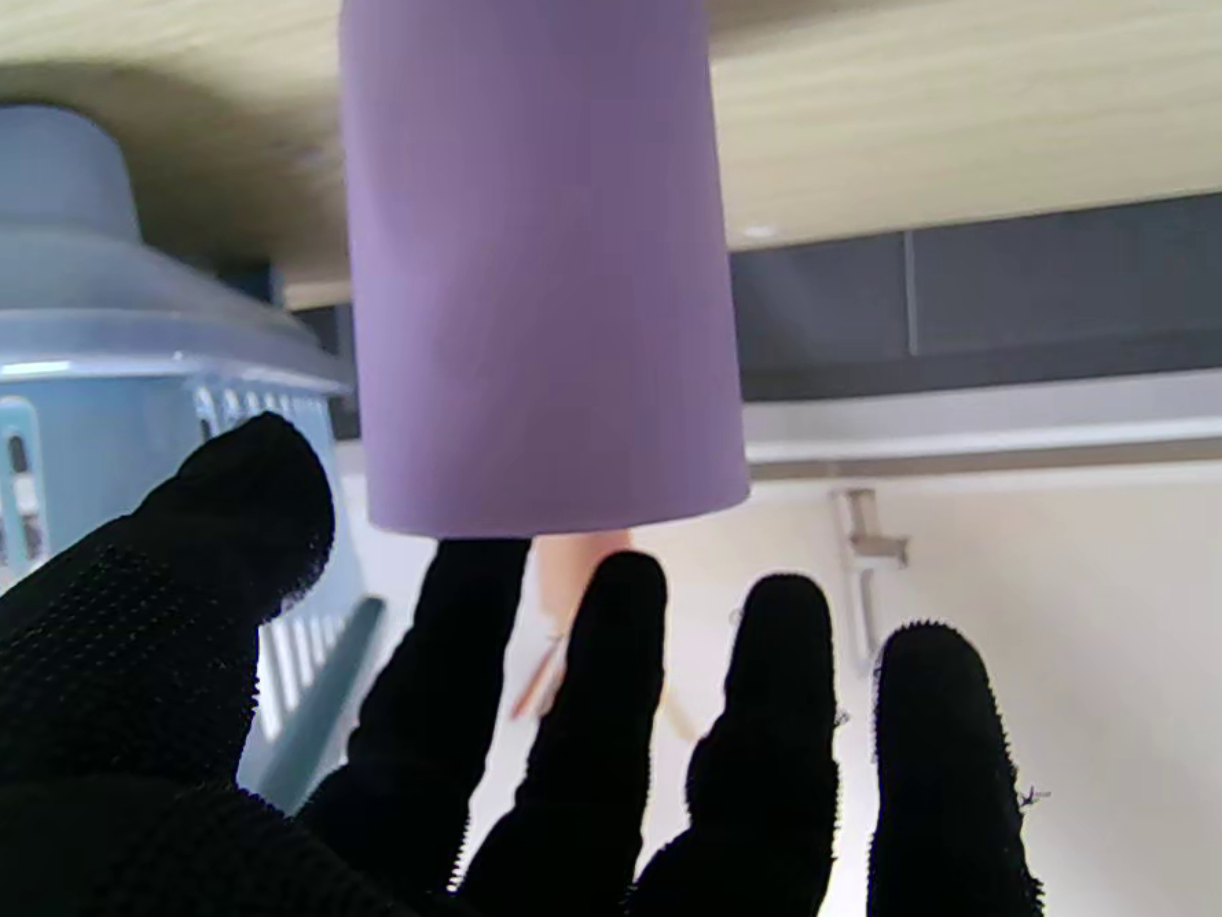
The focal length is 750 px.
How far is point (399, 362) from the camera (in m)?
0.118
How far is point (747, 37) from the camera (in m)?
0.181
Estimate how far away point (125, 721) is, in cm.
6.1
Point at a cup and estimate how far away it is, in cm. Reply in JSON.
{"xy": [539, 242], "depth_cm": 10.8}
